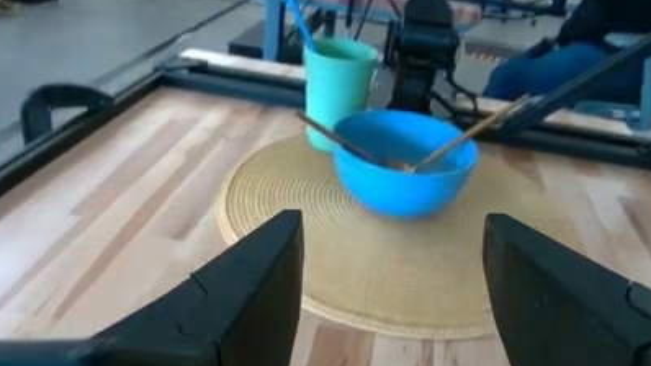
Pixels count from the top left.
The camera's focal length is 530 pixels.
### What is the depth value of pixel (408, 280) in cm? Format: JSON
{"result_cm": 49.7}

### In this picture, how far from the camera is pixel (269, 330) in cm? Format: JSON
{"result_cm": 7.8}

### please estimate depth for pixel (453, 93)
Answer in cm. Format: JSON
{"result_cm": 94.8}

### Quick one: depth of pixel (480, 260) in cm? Format: JSON
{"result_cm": 53.3}

### Is pixel (596, 332) out past 3.5 cm from the camera? Format: JSON
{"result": true}

### What's the length of the vector from pixel (8, 12) to pixel (453, 93) in cm? Format: JSON
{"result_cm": 480.9}

### What's the z-distance of pixel (166, 280) from the camera in cm? Format: JSON
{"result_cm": 47.4}

